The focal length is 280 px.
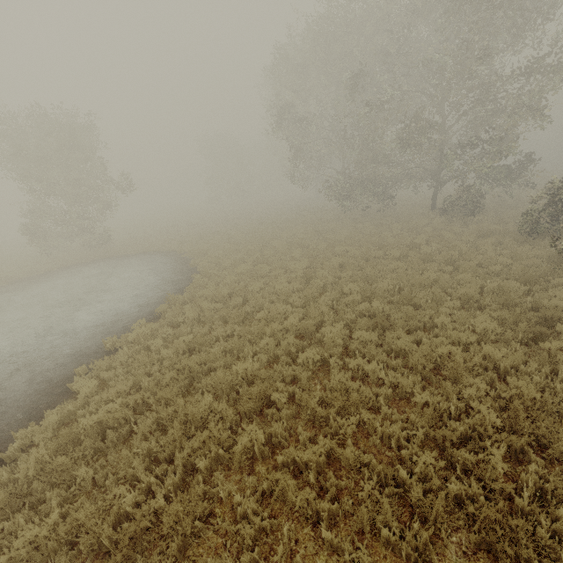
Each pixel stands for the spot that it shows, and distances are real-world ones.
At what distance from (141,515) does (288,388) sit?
330 cm

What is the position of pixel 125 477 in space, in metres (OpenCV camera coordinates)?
(-2.86, 3.58, 5.15)

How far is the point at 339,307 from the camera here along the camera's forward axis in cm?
962

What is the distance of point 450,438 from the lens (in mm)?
4652

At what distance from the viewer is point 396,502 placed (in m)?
4.25

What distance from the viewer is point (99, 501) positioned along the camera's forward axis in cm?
452

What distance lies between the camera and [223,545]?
400 cm

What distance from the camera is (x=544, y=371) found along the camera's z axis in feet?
19.6

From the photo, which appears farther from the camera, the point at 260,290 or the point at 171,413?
the point at 260,290

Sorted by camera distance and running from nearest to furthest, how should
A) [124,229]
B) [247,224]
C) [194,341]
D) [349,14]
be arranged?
[194,341] → [349,14] → [247,224] → [124,229]

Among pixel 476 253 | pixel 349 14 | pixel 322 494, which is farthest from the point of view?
pixel 349 14

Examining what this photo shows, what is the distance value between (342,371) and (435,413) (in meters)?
1.90

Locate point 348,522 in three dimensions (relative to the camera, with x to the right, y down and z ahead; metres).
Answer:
(0.97, 3.49, 4.08)

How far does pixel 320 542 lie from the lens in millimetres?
3908

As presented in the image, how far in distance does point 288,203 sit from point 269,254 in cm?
2852

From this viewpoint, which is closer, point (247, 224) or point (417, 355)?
point (417, 355)

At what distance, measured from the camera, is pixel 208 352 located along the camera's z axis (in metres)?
8.06

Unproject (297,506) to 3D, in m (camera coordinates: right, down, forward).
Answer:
(0.24, 3.28, 4.11)

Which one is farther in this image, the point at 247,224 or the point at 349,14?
the point at 247,224

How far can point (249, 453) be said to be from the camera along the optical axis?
5168 mm

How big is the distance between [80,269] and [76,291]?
19.3 ft

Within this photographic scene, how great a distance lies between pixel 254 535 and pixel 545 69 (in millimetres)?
23290
